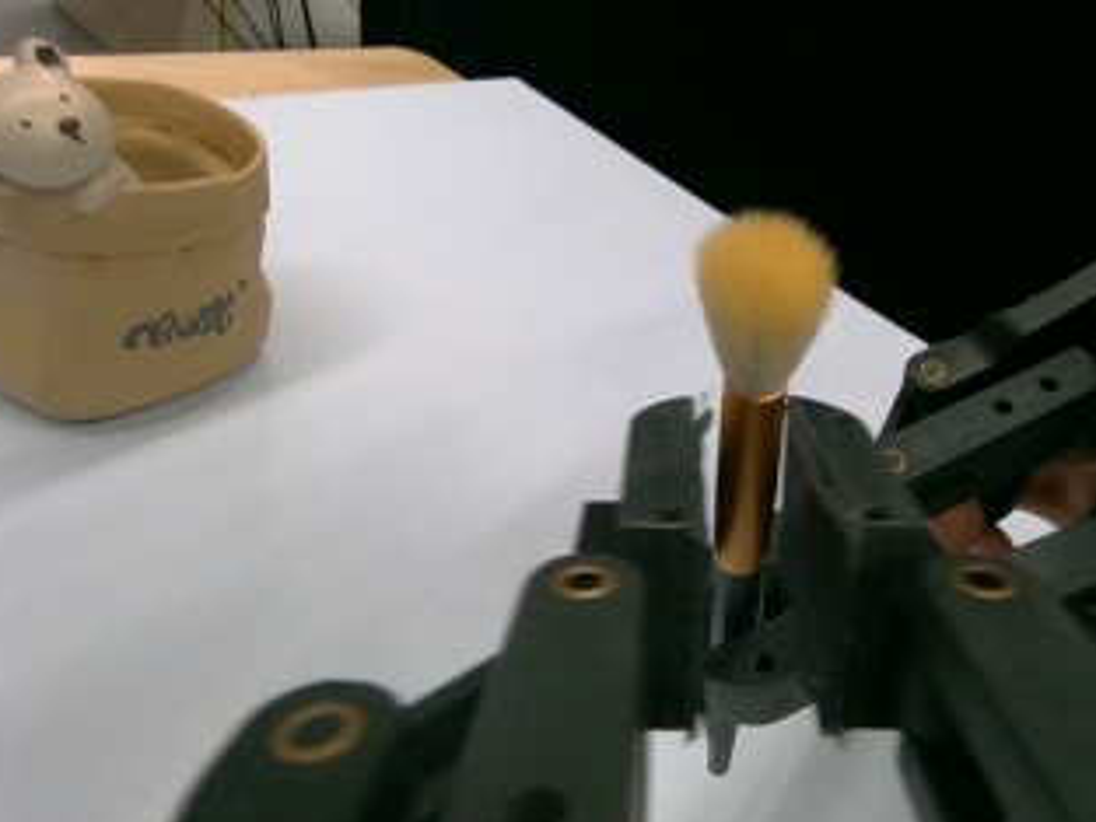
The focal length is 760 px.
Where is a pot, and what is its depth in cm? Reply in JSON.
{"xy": [99, 246], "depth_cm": 19.6}
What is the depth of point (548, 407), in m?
0.30
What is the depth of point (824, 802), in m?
0.22
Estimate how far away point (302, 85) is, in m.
0.47
